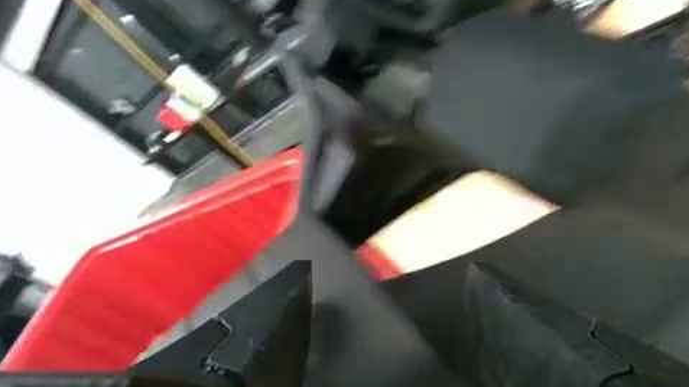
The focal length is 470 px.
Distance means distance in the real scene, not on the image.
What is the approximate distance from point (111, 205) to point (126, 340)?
4480mm

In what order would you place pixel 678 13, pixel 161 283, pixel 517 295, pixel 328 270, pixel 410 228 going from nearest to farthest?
pixel 517 295 → pixel 328 270 → pixel 678 13 → pixel 410 228 → pixel 161 283

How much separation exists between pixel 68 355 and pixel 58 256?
4.13 meters

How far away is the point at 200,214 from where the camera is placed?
17.26 inches

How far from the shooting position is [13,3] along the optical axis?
12.051 feet

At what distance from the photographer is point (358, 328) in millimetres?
103

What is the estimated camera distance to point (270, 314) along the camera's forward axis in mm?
75

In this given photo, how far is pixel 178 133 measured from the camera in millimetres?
2508

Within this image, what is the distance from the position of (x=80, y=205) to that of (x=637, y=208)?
493.1cm

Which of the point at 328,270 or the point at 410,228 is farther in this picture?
the point at 410,228

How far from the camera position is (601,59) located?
0.07m

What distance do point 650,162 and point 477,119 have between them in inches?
1.12

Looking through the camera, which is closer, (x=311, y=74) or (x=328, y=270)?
(x=328, y=270)

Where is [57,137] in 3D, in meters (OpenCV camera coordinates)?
(-2.663, -0.515, 4.337)

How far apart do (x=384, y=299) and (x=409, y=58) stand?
70 mm

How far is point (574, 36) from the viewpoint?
0.245 feet

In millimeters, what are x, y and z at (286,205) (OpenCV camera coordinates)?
(-48, 10, 391)

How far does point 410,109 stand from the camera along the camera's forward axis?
12.4 cm

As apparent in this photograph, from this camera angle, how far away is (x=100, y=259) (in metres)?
0.58

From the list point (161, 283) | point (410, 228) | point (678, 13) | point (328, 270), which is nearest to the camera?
point (328, 270)

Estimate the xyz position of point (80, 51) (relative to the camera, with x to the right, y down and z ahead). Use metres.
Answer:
(-2.382, -1.282, 4.227)

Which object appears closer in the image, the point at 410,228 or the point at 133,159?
the point at 410,228

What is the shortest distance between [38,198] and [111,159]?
855 millimetres
